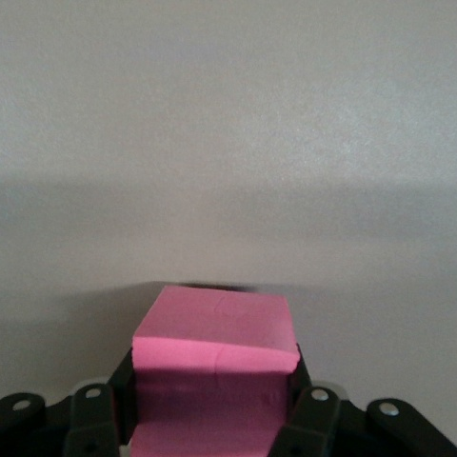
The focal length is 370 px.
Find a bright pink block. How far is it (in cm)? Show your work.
Location: (215, 354)
Edges: (135, 371), (290, 372)
Span in the image = sqrt((290 - 135)^2 + (372 - 371)^2) = 155 px
True span ≈ 5.5 cm
Depth = focal length * true span / span in the image = 370 * 5.5 / 155 = 13.1 cm
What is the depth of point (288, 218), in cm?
20.2
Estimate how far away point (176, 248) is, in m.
0.194
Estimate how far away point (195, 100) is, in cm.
18.4
